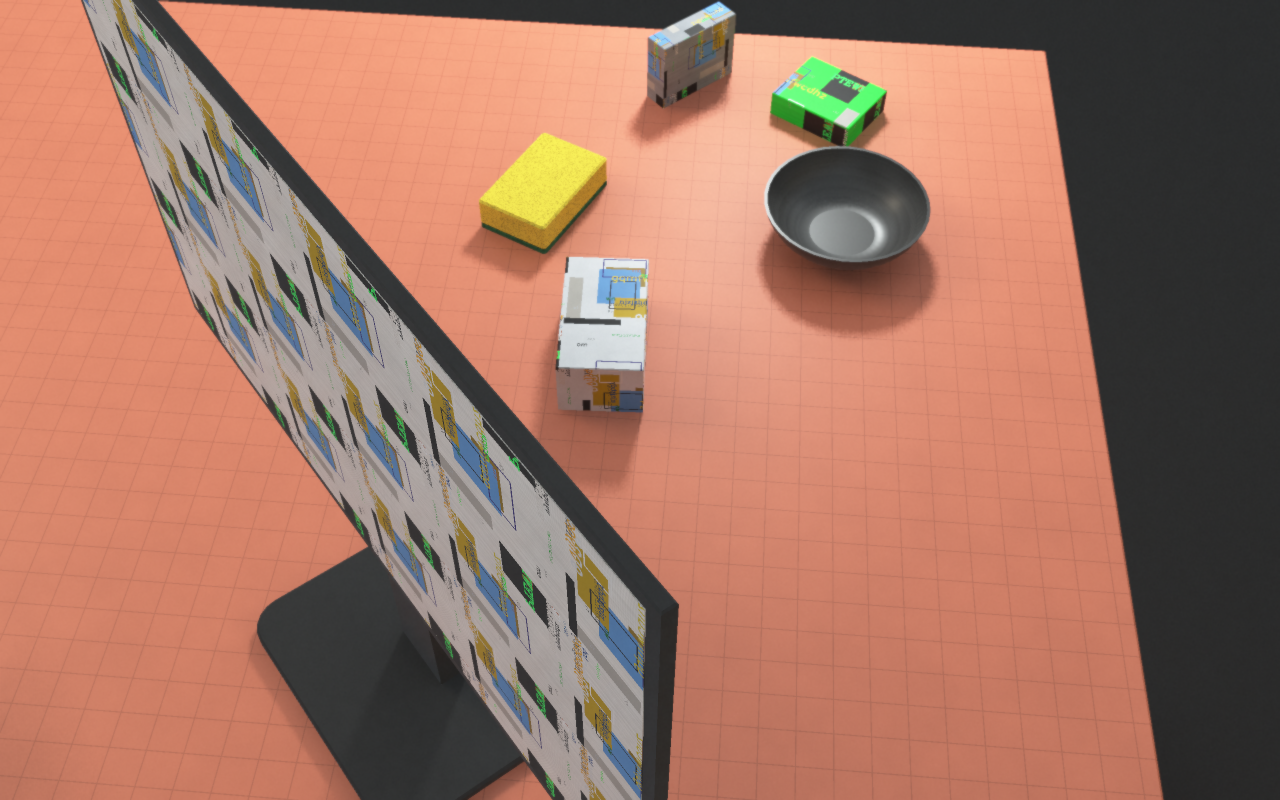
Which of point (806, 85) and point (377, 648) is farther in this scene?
point (806, 85)

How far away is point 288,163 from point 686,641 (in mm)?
543

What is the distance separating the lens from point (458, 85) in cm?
144.8

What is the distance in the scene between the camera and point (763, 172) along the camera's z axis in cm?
136.8

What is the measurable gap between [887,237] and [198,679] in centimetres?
72.7

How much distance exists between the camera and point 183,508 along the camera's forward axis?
1.12m

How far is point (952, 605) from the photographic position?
1067 millimetres

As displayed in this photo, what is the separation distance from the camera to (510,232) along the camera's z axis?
1.30 metres

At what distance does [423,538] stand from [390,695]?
11.28 inches

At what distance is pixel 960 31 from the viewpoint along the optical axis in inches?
112.26

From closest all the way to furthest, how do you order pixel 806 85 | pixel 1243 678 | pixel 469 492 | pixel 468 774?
pixel 469 492 → pixel 468 774 → pixel 806 85 → pixel 1243 678

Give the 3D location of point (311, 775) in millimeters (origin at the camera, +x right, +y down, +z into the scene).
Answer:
(-234, 267, 978)

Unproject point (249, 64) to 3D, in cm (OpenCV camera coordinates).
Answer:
(-41.6, -35.8, 146.7)

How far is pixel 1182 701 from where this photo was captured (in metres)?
1.92

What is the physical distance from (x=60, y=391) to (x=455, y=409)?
743 millimetres

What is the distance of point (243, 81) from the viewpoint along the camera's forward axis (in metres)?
1.45

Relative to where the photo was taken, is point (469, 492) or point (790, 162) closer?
point (469, 492)
